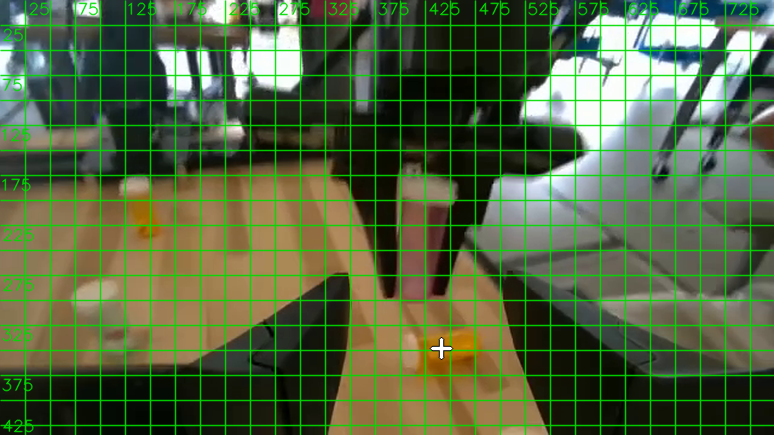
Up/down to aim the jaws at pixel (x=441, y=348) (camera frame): down
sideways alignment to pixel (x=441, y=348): right: 31 millimeters
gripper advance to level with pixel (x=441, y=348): 168 millimeters
